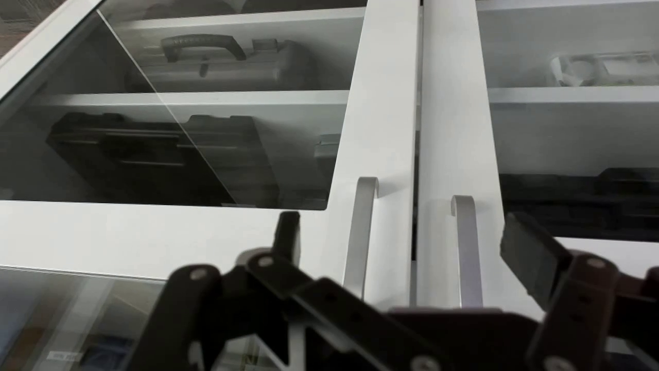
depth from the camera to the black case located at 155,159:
53.8 cm.
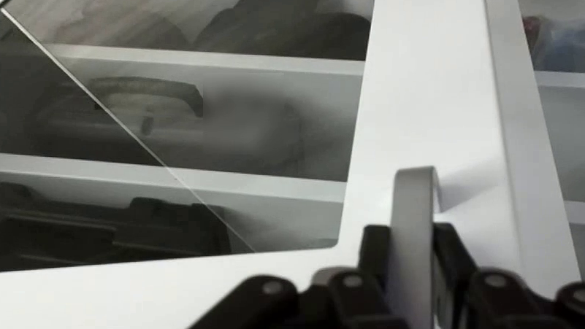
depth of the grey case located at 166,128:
63.2 cm.
